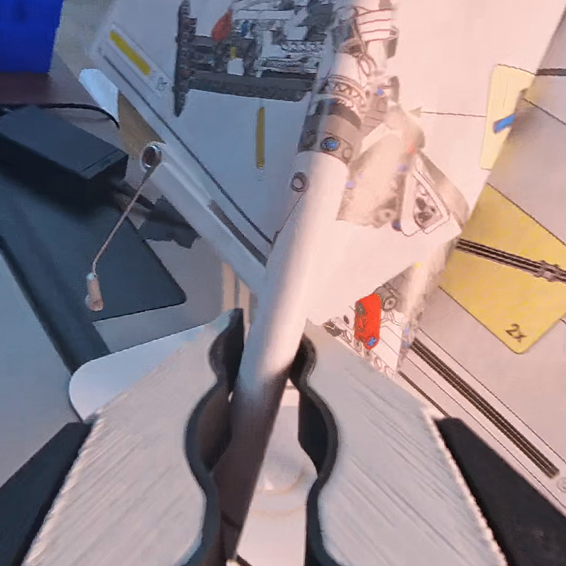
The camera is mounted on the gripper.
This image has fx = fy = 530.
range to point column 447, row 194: 164 mm
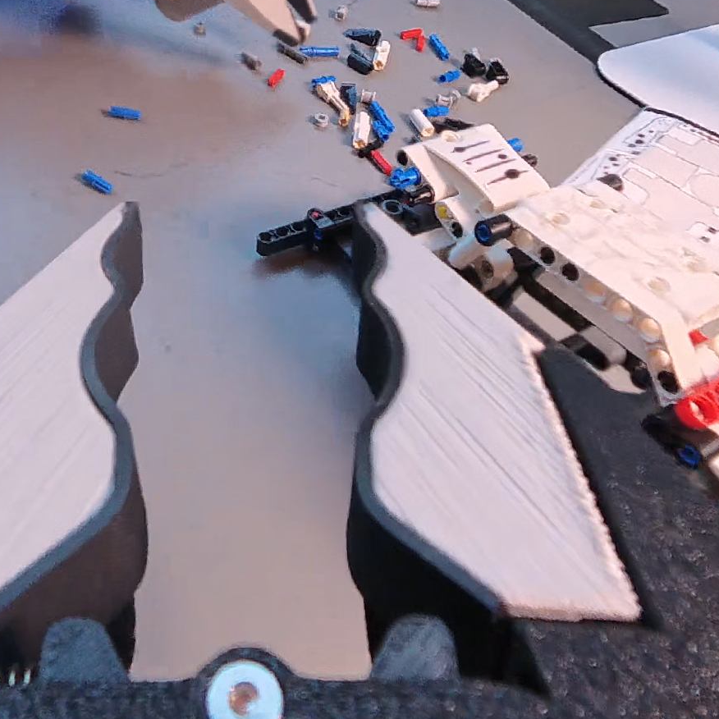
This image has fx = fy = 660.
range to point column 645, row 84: 420 mm
